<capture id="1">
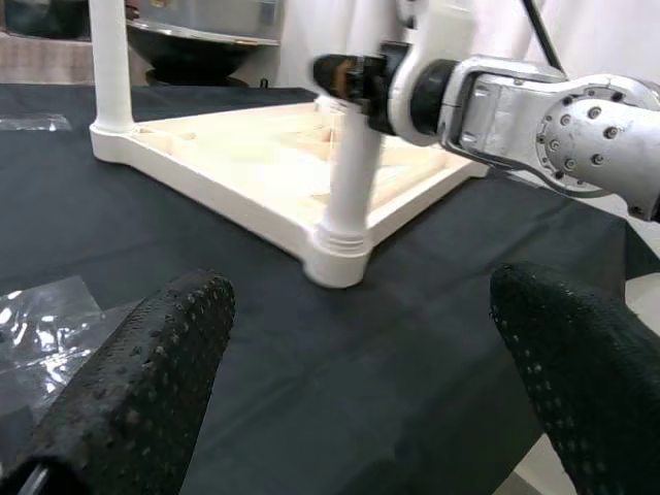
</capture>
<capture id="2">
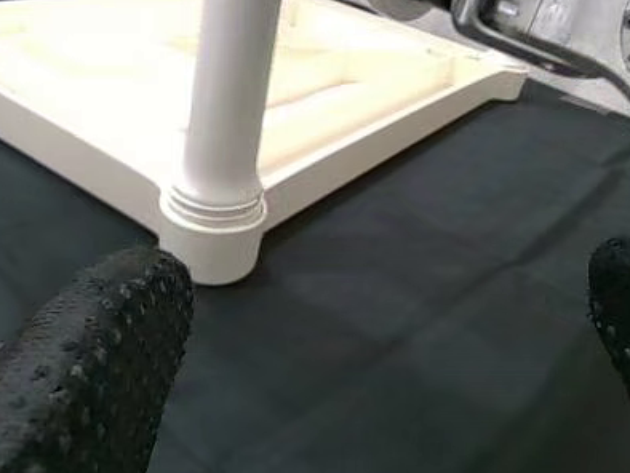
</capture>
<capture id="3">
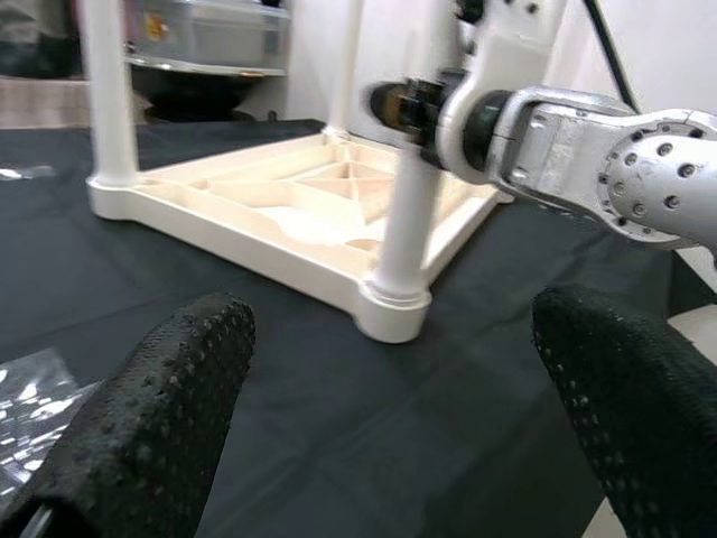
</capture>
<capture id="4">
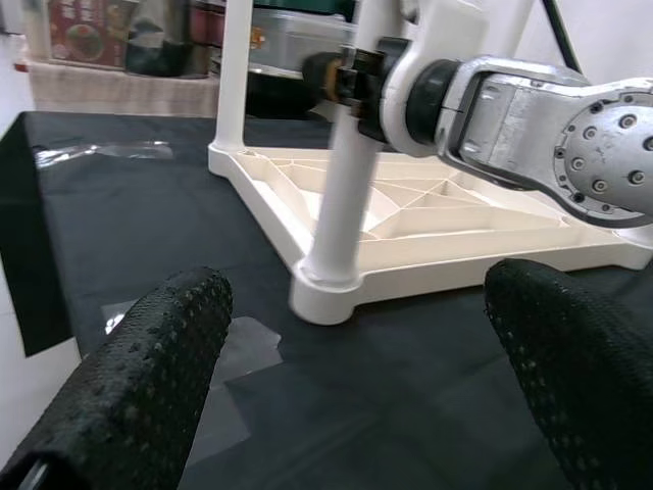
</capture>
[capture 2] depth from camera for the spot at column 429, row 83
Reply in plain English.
Around 58.1cm.

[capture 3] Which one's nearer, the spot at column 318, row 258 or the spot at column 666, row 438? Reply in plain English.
The spot at column 666, row 438 is the nearer one.

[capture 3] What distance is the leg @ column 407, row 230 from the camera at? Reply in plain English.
The leg @ column 407, row 230 sits about 31.7cm away.

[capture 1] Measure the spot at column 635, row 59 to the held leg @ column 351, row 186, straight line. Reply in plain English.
Just about 56.7cm.

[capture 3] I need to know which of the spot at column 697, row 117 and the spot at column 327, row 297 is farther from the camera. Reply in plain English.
The spot at column 327, row 297 is the farther one.

